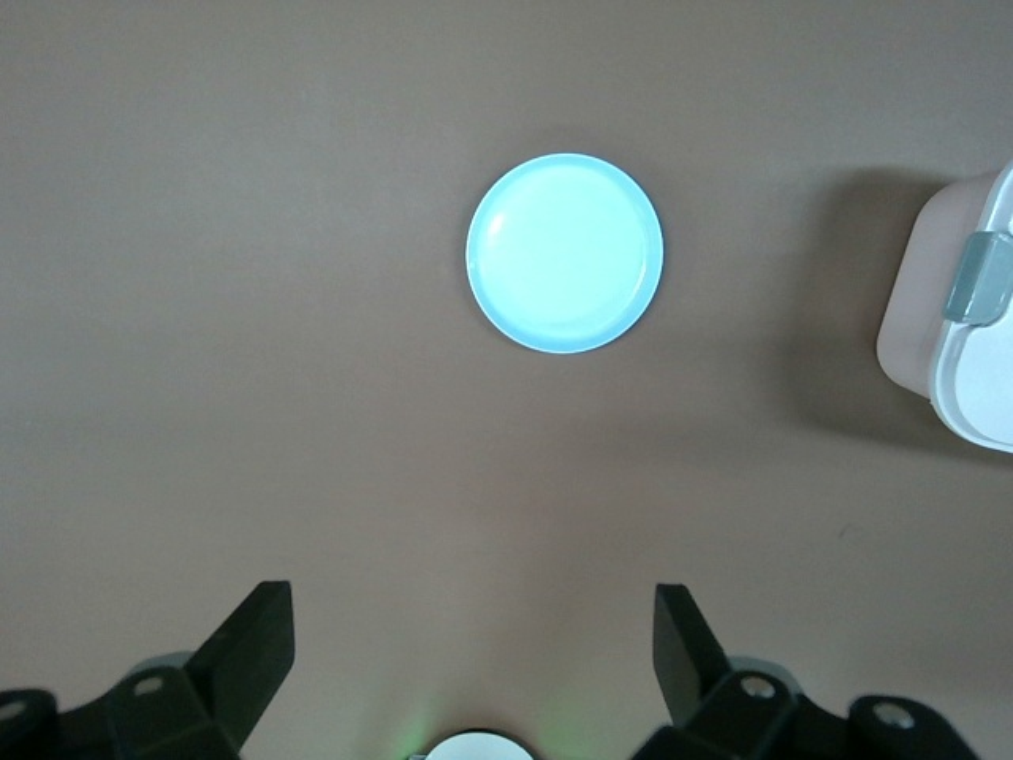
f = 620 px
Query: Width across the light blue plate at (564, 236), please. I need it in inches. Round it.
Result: Approximately 7 in
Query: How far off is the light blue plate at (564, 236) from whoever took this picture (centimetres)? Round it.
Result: Approximately 59 cm
